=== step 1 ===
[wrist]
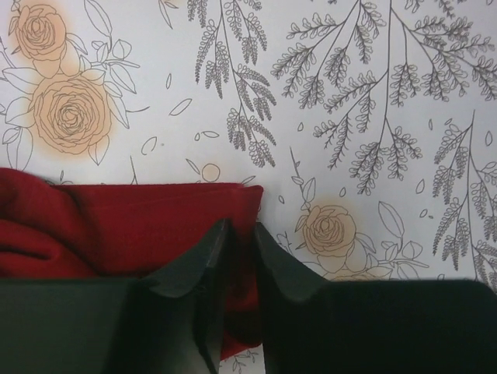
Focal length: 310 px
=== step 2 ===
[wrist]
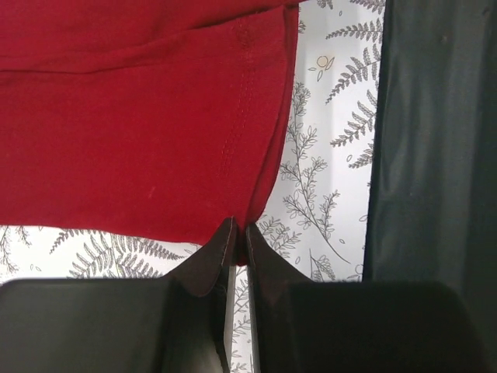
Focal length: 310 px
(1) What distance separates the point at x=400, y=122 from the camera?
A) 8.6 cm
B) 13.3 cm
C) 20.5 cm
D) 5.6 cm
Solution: C) 20.5 cm
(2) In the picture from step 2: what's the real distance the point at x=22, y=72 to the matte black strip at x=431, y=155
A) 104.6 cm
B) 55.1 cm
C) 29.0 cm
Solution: C) 29.0 cm
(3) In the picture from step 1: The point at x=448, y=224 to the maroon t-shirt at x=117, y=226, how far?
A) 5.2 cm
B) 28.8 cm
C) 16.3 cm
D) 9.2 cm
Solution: C) 16.3 cm
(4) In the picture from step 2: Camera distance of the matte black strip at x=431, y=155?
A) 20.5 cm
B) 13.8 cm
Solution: A) 20.5 cm
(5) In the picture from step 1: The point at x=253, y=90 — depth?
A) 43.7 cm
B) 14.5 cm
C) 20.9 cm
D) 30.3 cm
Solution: B) 14.5 cm
